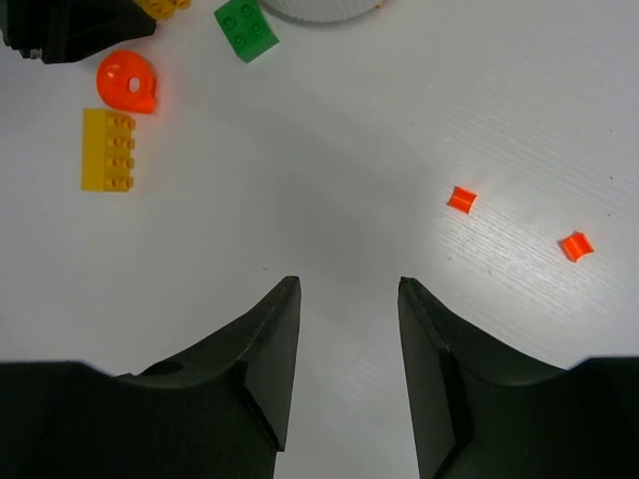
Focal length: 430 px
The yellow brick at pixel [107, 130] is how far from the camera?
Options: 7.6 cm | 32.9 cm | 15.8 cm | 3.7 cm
32.9 cm
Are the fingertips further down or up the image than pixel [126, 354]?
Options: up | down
up
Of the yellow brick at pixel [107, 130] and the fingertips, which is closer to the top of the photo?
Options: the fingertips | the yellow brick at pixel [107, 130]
the yellow brick at pixel [107, 130]
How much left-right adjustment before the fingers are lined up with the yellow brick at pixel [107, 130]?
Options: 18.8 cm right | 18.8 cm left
18.8 cm left
